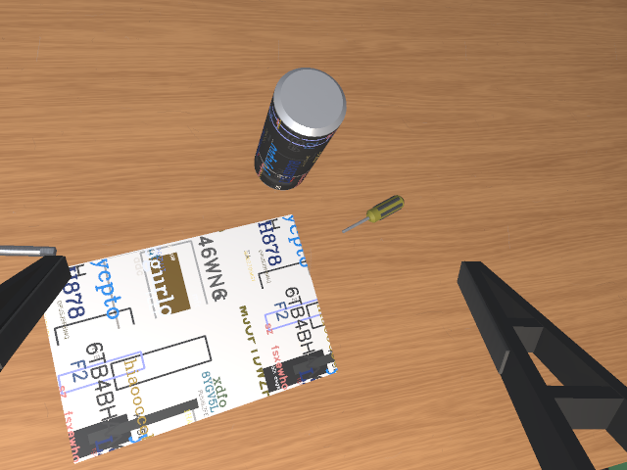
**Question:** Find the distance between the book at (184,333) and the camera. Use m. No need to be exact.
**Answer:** 0.37 metres.

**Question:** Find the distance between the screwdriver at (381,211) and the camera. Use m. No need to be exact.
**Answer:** 0.44 metres.

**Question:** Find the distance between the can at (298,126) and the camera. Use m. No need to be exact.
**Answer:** 0.31 metres.

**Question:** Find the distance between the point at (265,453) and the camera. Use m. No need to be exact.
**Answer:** 0.38 metres.

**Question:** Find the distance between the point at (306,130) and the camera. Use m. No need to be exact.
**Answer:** 0.31 metres.

